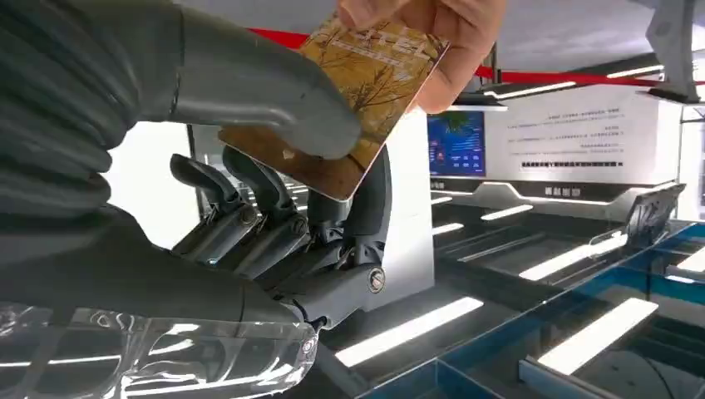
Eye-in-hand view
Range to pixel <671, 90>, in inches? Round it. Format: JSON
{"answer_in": 88}

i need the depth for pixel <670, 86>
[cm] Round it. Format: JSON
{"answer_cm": 224}

